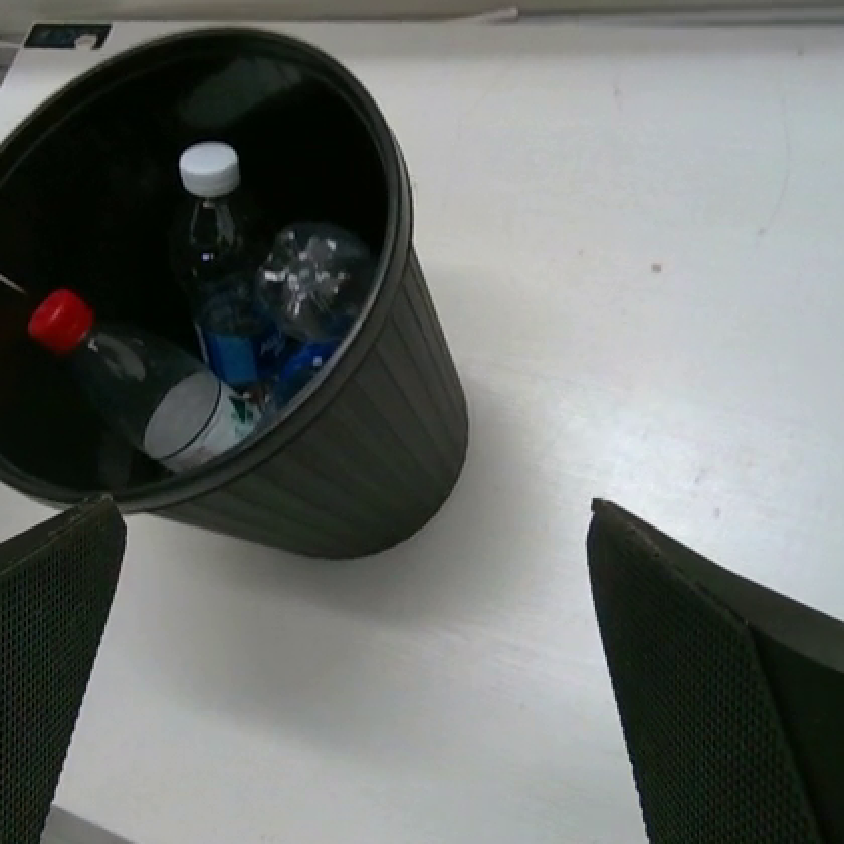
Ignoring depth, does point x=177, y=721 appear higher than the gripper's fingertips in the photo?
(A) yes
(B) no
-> (B)
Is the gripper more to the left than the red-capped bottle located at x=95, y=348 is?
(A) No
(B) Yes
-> (A)
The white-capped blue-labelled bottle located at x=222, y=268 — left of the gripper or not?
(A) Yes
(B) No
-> (A)
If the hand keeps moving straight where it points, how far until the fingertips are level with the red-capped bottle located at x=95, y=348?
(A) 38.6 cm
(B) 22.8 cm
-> (B)
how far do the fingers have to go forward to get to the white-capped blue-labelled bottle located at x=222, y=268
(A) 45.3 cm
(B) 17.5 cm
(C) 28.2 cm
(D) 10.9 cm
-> (C)
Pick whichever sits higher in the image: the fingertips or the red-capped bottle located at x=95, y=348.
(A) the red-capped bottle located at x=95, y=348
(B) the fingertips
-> (A)
